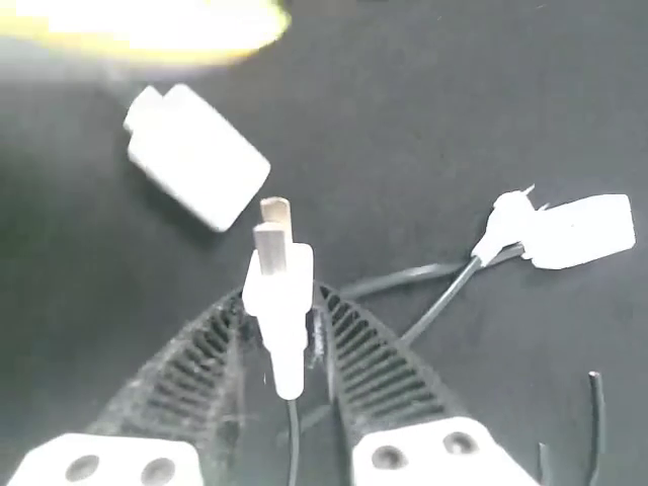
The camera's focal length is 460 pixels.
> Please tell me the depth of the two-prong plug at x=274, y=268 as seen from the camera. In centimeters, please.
11.0 centimeters
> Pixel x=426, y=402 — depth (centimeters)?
8.6 centimeters
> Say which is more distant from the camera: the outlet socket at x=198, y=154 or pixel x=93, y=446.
the outlet socket at x=198, y=154
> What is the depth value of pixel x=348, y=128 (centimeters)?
21.5 centimeters
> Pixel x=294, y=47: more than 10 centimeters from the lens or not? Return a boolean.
true
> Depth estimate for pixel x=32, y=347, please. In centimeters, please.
18.0 centimeters
